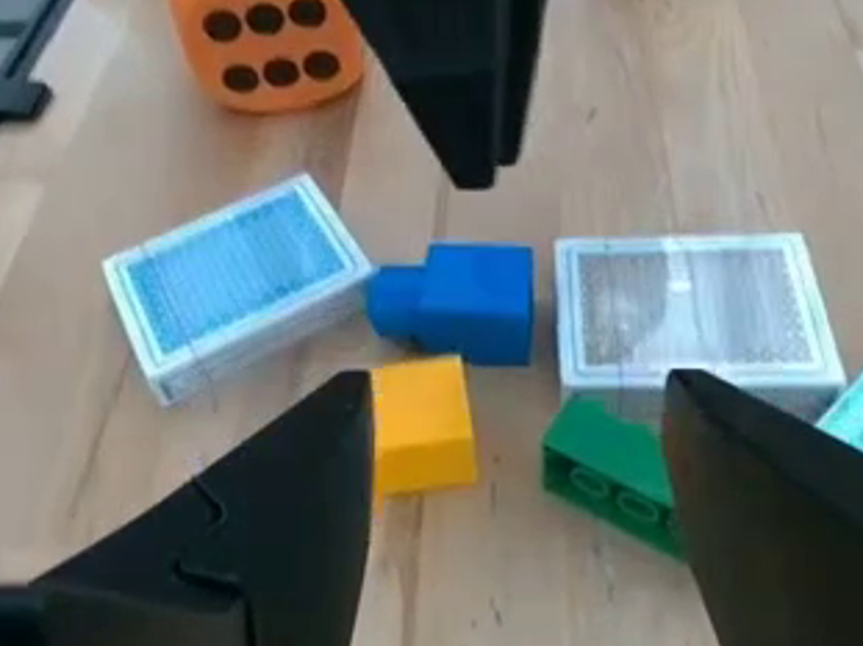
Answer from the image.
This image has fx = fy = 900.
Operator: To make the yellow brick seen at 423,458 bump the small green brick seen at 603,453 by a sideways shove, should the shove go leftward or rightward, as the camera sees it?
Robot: rightward
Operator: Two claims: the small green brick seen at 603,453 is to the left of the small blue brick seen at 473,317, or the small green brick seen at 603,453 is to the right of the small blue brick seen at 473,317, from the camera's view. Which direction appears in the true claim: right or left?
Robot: right
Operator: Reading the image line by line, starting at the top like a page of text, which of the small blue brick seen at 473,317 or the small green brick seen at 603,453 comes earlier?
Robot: the small blue brick
